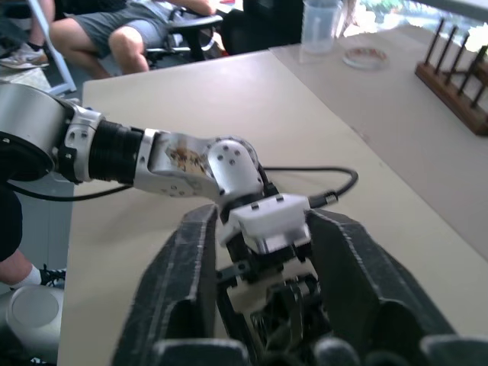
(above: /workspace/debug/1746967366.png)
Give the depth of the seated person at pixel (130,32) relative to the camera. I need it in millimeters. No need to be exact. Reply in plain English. Close to 1302 mm.
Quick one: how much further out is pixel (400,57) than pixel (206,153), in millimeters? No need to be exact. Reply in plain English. Approximately 365 mm.
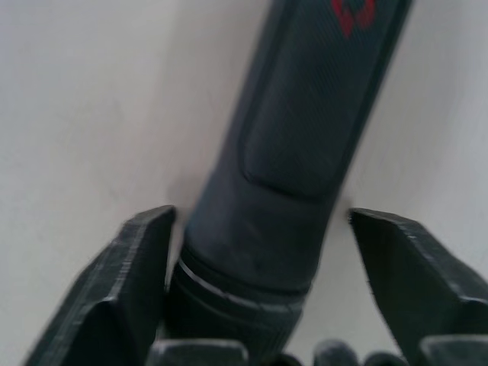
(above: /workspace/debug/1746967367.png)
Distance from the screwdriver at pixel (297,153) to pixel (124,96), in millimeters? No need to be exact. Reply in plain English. Just about 58 mm.
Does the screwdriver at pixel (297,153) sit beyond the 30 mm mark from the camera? yes
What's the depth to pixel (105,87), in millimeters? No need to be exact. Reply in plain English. I'd say 94 mm.
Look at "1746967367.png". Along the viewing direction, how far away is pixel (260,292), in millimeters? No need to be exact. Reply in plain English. Approximately 78 mm.
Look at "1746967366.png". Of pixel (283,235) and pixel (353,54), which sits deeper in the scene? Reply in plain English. Pixel (353,54) lies farther out.
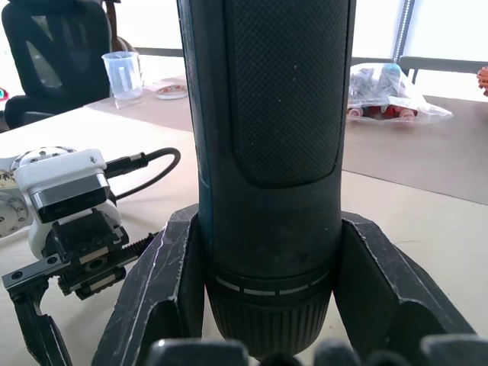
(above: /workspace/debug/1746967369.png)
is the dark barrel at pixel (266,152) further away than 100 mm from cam no
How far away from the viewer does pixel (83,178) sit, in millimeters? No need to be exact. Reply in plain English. Close to 175 mm.
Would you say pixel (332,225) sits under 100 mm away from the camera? yes
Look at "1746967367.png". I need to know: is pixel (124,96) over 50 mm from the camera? yes
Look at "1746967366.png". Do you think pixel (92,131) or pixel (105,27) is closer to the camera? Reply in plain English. Going with pixel (92,131).
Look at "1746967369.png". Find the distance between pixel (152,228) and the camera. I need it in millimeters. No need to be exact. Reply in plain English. Estimated at 300 mm.
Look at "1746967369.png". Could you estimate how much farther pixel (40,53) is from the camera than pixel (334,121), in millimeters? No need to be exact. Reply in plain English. Depth difference is 995 mm.
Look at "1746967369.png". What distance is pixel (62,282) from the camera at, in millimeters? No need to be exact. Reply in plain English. Close to 201 mm.
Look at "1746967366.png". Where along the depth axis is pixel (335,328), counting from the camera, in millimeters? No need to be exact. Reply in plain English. Approximately 78 mm.
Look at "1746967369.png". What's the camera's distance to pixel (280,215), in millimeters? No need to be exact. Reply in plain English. Maybe 68 mm.
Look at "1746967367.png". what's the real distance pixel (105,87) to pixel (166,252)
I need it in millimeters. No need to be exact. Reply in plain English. Straight line: 55 mm.
